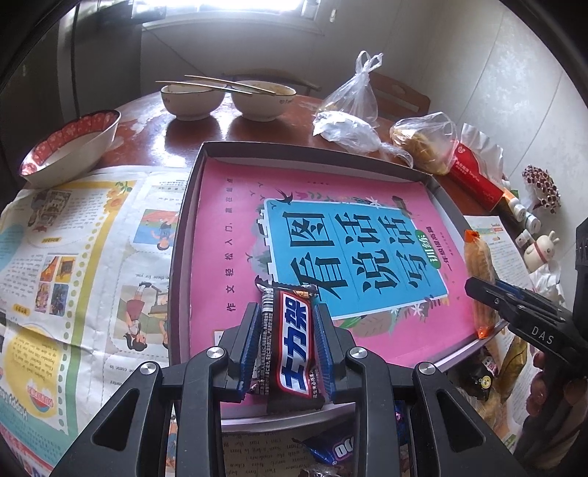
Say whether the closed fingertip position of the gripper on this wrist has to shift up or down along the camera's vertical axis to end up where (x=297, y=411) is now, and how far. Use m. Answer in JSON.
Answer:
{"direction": "down", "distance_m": 0.045}

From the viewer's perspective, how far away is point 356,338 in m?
0.14

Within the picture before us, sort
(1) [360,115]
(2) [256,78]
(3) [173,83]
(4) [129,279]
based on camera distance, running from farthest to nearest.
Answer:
(2) [256,78]
(1) [360,115]
(3) [173,83]
(4) [129,279]

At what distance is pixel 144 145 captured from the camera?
246 millimetres

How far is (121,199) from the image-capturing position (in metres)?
0.18

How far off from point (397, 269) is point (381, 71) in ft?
4.43

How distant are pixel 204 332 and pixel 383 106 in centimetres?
124.0

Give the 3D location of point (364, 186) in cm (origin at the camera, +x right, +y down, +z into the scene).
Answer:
(8.9, -7.7, 25.1)

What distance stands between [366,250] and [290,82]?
113.7cm

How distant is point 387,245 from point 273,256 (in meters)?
0.11

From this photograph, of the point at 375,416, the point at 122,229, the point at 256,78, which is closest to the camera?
the point at 375,416

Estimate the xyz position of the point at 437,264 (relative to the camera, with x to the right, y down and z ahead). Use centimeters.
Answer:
(15.7, 1.4, 20.4)

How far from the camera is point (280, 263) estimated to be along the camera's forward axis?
165mm

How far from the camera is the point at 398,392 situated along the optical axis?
0.198ft

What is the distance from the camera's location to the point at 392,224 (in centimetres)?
22.2

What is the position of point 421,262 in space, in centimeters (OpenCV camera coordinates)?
(13.1, 1.1, 19.9)

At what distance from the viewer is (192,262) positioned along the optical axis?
0.477 ft

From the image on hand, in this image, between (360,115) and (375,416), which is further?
(360,115)

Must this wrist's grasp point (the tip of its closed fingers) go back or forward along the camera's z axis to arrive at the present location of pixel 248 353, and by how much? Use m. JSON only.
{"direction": "back", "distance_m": 0.050}

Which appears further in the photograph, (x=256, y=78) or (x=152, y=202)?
(x=256, y=78)

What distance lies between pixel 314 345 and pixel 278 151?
0.19 m

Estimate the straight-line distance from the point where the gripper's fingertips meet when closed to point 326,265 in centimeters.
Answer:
5.6

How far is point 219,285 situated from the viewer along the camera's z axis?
0.471 ft

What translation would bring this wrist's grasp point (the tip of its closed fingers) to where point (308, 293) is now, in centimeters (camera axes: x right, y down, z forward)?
(1.2, -0.9, 0.6)

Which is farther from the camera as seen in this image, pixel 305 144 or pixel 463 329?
pixel 305 144

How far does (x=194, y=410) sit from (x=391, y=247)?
20.1cm

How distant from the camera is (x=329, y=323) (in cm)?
9.8
